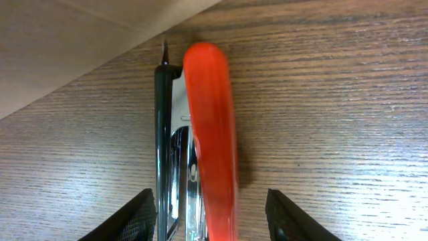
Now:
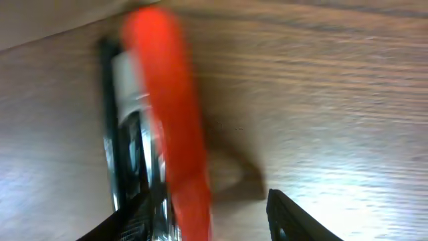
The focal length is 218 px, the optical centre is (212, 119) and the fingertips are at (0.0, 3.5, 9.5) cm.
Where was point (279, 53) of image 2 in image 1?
[295, 52]
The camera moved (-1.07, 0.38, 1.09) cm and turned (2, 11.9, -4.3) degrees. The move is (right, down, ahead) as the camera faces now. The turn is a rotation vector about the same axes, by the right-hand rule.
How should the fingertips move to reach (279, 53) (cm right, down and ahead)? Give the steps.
Match in image 1: (295, 52)
Lens distortion: small
With the camera's turn undone = (295, 52) rotated by (-2, -11.9, 4.3) degrees = (250, 68)
Shift in x = 250 - 279 = -29 px
Pixels from centre = 250 - 212 = 38 px
Depth = (focal length * move right - pixels from centre * move ahead) / shift = (218 * (-1.07) - 38 * 1.09) / (-29) = (-233.26 - 41.42) / (-29) = -274.68 / (-29) = 9.5 cm
Right of the camera = (x - centre x) * depth / focal length = (279 - 212) * 9.5 / 218 = 2.9 cm
Down from the camera = (y - centre y) * depth / focal length = (53 - 119) * 9.5 / 218 = -2.9 cm
Offset = (right, down, depth) - fingertips = (2.9, -2.9, 9.5) - (0.0, 3.5, 9.5) = (2.9, -6.4, 0.0) cm
Between the fingers? no
